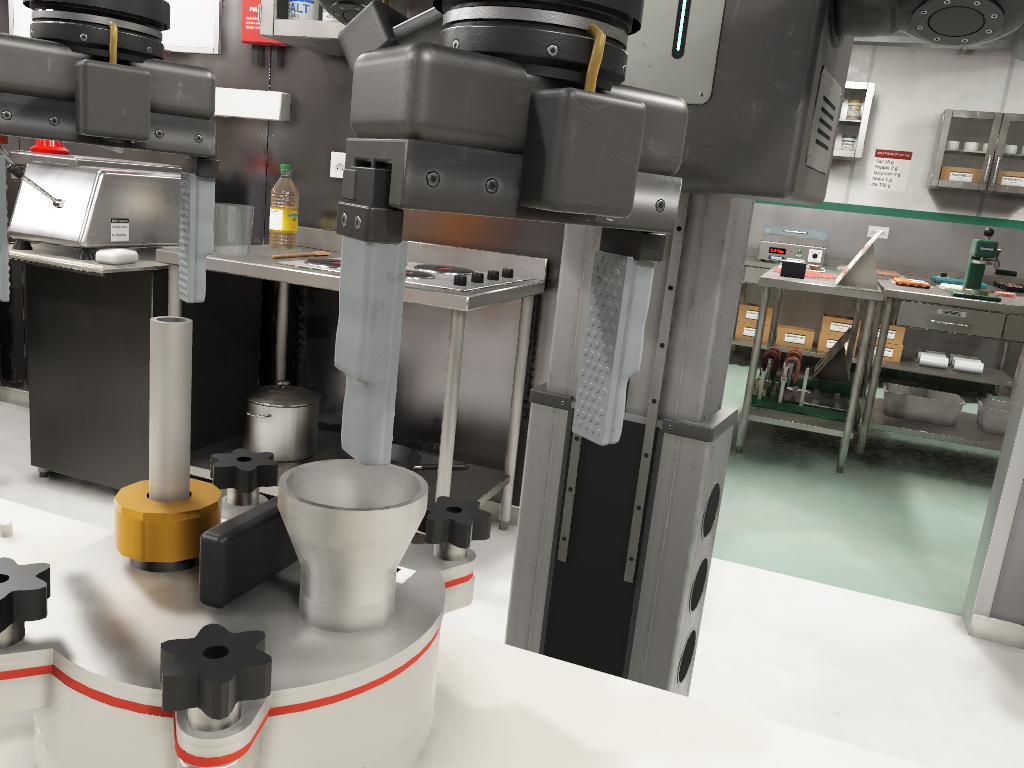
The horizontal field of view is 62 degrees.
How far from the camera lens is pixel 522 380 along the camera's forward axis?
107.95 inches

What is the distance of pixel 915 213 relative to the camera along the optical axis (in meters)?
6.315

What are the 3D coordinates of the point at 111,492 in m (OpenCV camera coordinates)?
(-1.344, 0.364, 2.836)

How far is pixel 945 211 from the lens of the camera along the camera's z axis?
20.490 ft

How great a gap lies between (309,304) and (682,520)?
7.811 feet

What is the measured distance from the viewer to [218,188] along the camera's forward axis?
122.28 inches

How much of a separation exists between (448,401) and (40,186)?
1.451 m

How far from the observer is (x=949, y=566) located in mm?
2954

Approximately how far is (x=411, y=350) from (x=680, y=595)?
212.4cm

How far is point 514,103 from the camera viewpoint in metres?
0.259

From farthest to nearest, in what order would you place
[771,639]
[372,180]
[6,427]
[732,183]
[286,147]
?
[6,427], [286,147], [771,639], [732,183], [372,180]

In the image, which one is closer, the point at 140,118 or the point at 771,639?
the point at 140,118

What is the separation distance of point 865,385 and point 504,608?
3178 mm

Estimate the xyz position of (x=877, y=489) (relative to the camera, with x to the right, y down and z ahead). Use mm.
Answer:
(1618, 467, 3740)

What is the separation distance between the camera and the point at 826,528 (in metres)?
3.197

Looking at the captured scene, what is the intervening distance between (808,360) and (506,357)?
4.610 meters

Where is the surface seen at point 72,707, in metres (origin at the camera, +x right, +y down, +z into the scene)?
(-0.168, 0.124, 0.324)

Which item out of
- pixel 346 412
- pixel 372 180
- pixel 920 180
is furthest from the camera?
pixel 920 180

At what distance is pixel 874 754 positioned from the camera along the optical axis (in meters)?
0.429

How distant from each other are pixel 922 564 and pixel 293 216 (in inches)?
97.34

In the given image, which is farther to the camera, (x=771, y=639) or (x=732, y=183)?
(x=771, y=639)

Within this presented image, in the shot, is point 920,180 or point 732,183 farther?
point 920,180

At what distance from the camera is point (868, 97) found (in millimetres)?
6007
